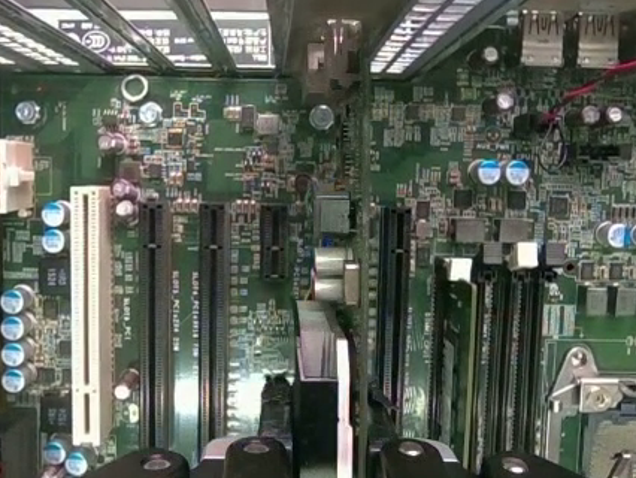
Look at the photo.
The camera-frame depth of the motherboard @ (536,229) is 8.2 inches.
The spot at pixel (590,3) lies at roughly 6.8 inches from the camera.
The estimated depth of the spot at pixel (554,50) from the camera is 7.3 inches.
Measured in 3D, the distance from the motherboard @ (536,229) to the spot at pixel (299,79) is 3.8 inches.
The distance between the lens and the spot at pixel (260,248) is 7.9 inches.
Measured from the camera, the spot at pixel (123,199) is 7.6 inches away.
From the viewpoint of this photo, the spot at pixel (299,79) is 7.7 inches away.
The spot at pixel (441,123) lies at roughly 8.0 inches from the camera.
